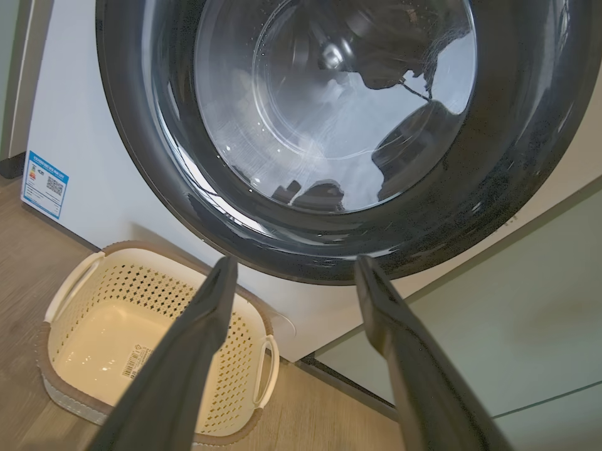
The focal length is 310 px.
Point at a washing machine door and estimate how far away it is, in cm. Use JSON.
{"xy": [523, 156], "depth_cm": 30.0}
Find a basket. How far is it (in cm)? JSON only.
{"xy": [84, 275], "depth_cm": 40.4}
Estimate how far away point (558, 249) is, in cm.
38.1
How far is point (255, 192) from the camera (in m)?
0.42
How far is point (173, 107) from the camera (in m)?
0.36
